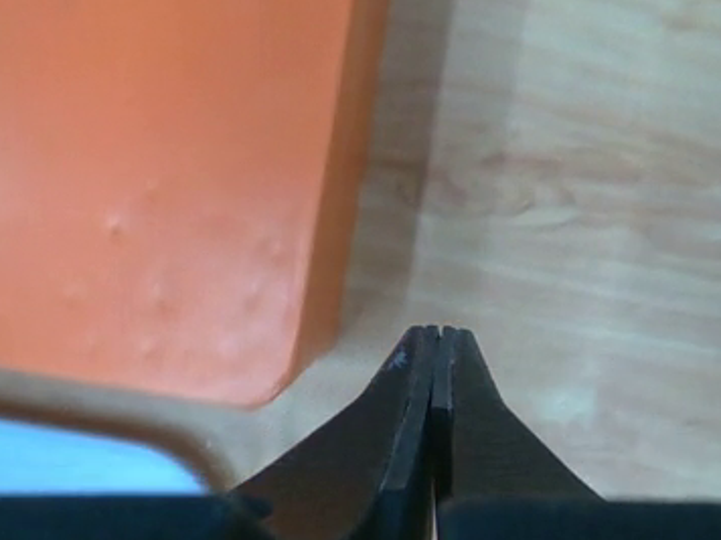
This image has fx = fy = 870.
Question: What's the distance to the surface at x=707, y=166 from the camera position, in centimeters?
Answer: Approximately 29 centimeters.

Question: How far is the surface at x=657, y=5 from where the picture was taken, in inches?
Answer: Approximately 11 inches.

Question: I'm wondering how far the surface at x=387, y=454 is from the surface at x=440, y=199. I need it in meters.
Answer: Approximately 0.22 meters.

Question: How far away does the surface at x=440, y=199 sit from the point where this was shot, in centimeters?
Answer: Approximately 30 centimeters.

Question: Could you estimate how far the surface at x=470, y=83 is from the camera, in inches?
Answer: Approximately 12 inches.

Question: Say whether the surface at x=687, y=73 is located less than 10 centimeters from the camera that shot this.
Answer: Nope.

